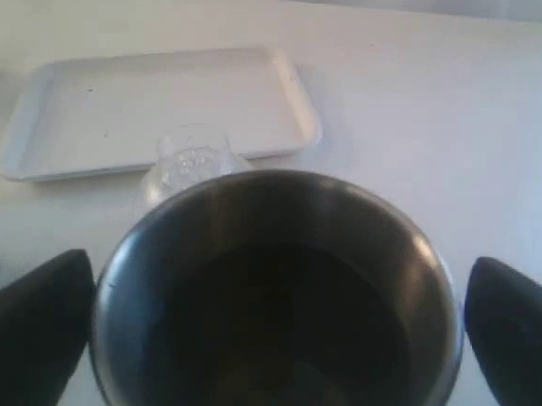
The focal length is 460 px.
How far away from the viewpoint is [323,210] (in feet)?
0.496

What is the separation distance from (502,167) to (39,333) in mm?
348

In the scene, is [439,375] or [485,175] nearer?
[439,375]

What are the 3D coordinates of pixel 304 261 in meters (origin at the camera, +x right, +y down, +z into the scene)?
(0.012, 0.020, 0.162)

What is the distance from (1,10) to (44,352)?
672 millimetres

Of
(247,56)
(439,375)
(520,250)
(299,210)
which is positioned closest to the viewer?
(439,375)

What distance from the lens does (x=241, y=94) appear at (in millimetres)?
432

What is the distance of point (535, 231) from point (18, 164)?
364 millimetres

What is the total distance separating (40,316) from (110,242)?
21.9 cm

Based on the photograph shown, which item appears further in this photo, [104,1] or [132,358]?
[104,1]

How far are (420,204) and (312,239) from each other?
0.608ft

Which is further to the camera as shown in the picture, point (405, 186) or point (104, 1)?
point (104, 1)

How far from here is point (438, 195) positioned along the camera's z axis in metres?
0.327

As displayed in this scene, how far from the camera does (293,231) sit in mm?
158

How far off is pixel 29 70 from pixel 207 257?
42.0 cm

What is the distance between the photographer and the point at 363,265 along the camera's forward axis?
0.491ft

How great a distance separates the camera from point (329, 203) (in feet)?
0.489

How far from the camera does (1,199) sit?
0.326 metres

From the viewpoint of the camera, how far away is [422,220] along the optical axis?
1.011 feet

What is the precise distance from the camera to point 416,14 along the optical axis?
23.09 inches

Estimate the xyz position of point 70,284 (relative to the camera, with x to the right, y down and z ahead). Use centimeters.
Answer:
(-4.1, 1.7, 9.6)

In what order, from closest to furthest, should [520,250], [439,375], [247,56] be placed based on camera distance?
[439,375], [520,250], [247,56]

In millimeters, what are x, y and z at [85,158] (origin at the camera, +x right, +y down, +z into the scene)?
(-143, -34, 356)
